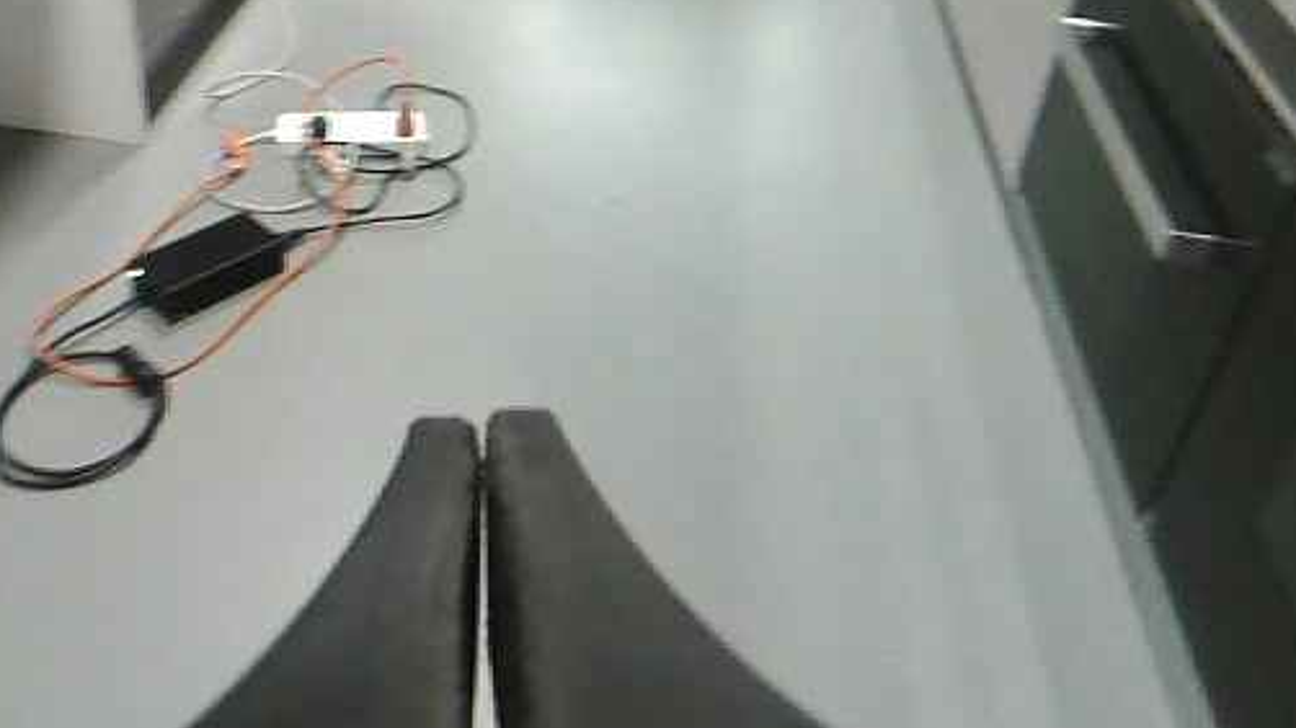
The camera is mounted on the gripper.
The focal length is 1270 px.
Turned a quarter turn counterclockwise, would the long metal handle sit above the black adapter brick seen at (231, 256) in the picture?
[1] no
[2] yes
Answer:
[2] yes
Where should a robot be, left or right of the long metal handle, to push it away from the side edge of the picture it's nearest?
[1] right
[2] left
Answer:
[1] right
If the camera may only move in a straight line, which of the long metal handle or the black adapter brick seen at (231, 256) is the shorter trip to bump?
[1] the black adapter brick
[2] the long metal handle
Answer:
[2] the long metal handle
